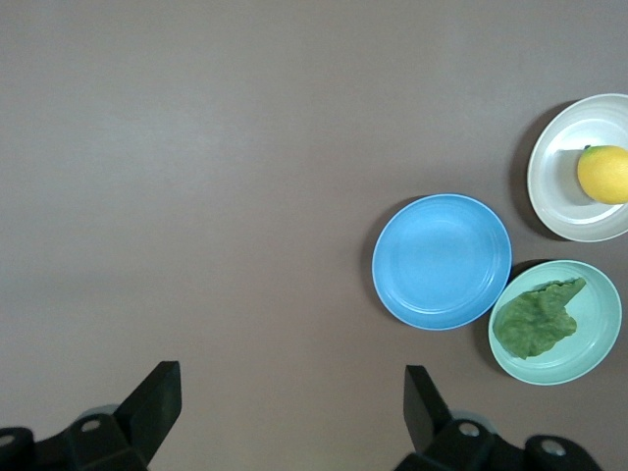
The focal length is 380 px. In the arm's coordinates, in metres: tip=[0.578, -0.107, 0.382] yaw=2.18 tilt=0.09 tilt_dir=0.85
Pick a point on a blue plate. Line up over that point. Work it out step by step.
Blue plate: pixel (444, 252)
Where the gripper would land: (304, 236)
Error right in the image ~ 0.199 m
Error up in the image ~ -0.027 m
Image right, in the arm's axes = (cos(yaw), sin(yaw)) = (cos(2.18), sin(2.18)) = (-0.572, 0.820)
Image up, in the arm's axes = (-sin(yaw), cos(yaw)) = (-0.820, -0.572)
Move = error right * image right + error up * image up = 0.199 * (-0.572, 0.820) + (-0.027) * (-0.820, -0.572) = (-0.092, 0.179) m
Target = tip + move = (0.578, -0.107) + (-0.092, 0.179) = (0.486, 0.072) m
Distance to move = sqrt((-0.092)**2 + 0.179**2) = 0.201 m
Lined up before moving (within 0.02 m)? 0.201 >= 0.02, so no
